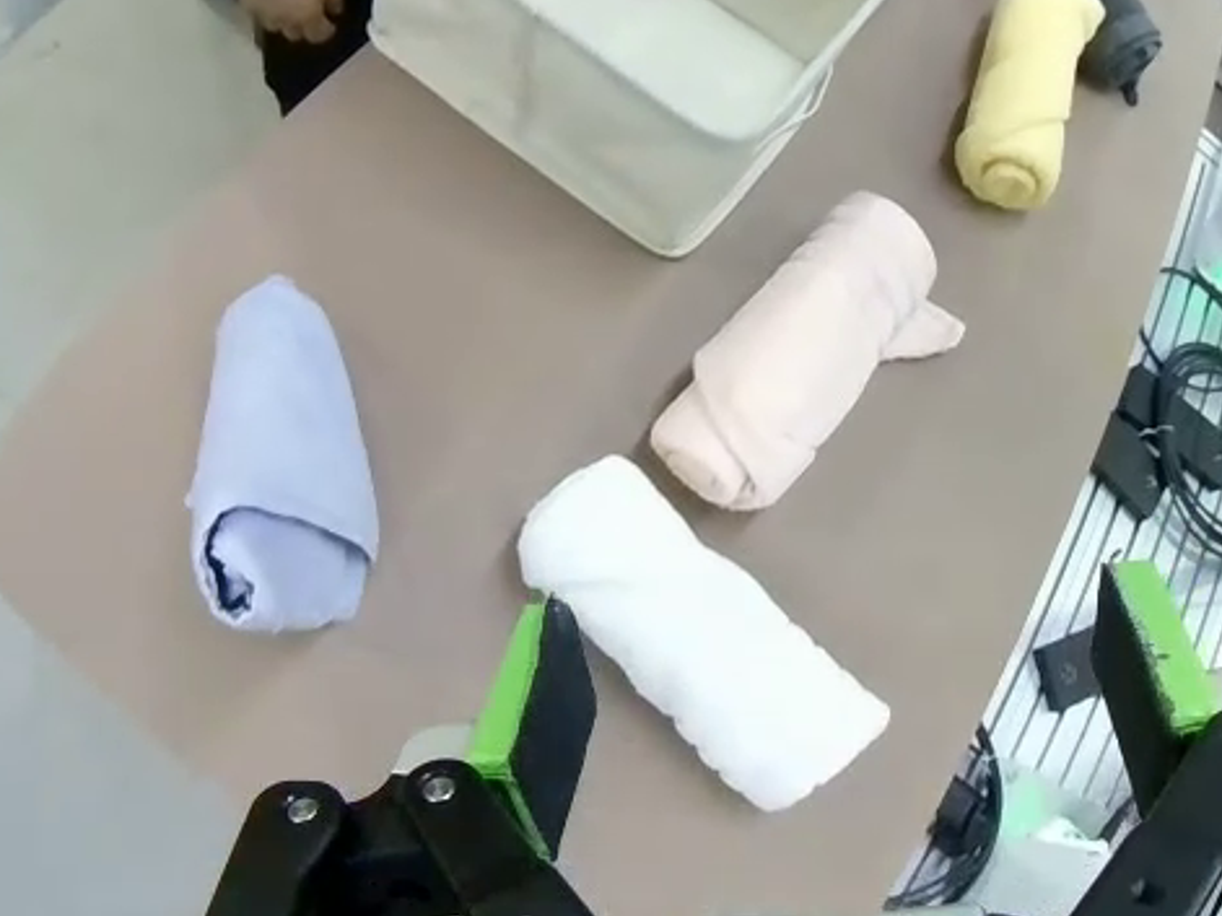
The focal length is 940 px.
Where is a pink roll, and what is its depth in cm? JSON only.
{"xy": [800, 349], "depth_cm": 53.1}
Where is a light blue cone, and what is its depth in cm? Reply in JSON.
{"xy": [276, 452], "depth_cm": 36.3}
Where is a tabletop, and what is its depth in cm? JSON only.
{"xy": [512, 260], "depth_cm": 57.4}
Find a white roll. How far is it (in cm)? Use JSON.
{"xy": [694, 637], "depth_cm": 45.7}
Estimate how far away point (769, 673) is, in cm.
46.2
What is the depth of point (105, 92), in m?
1.38
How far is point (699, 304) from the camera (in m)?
0.60
